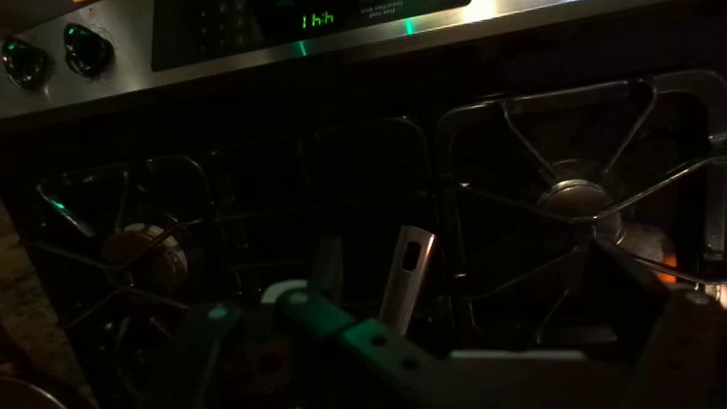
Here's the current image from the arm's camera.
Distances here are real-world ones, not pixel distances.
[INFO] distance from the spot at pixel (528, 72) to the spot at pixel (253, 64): 24.0 centimeters
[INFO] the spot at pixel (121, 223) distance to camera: 47.5 centimeters
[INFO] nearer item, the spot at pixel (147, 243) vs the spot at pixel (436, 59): the spot at pixel (436, 59)
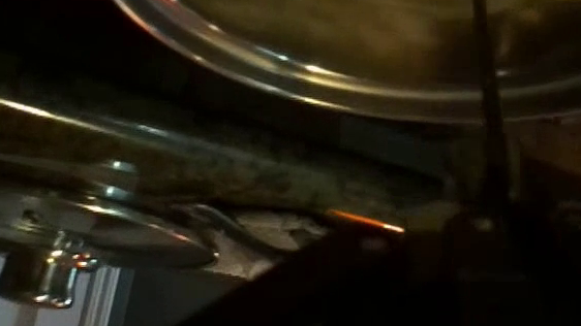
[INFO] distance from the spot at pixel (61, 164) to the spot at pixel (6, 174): 2.9 centimeters
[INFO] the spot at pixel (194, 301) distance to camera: 223.5 centimeters
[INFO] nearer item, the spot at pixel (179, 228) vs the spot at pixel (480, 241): the spot at pixel (480, 241)
